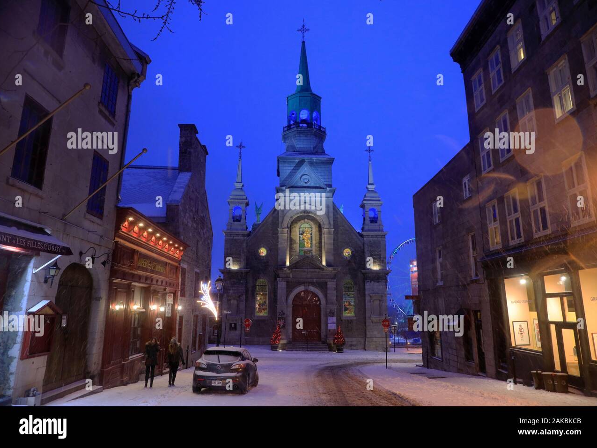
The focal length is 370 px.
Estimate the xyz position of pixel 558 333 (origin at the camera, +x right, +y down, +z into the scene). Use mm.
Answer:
(8370, 3515, 11884)

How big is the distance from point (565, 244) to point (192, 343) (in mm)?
20307

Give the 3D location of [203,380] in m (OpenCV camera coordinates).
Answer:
(-2.78, 4.58, 10.85)

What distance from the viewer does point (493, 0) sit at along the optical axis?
1482 cm

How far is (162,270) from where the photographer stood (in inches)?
694

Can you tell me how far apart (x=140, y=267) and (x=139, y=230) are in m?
1.57

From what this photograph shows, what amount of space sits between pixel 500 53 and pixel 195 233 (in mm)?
18383

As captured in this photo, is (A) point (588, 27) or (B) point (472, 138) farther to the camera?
(B) point (472, 138)

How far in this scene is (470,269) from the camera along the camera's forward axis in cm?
1740

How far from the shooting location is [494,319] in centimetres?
1508

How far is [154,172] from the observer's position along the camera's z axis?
21679mm

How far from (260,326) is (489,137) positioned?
2786 centimetres

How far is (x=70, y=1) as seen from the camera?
1009 centimetres

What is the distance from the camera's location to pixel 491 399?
10.2 metres

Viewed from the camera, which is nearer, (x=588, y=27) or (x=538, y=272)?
(x=588, y=27)

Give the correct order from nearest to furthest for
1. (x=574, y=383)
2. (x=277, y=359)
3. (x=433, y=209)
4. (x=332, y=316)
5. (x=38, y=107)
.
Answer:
(x=38, y=107), (x=574, y=383), (x=433, y=209), (x=277, y=359), (x=332, y=316)

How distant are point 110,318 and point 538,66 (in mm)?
16853

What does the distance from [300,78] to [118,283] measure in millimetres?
42127

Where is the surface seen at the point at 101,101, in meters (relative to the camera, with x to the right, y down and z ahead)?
(-6.46, -4.02, 12.23)

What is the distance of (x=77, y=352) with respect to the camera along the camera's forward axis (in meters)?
11.2

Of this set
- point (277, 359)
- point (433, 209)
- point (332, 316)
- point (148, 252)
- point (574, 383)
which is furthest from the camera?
point (332, 316)

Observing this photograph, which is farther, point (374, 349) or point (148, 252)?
point (374, 349)

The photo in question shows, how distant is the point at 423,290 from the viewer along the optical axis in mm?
23401
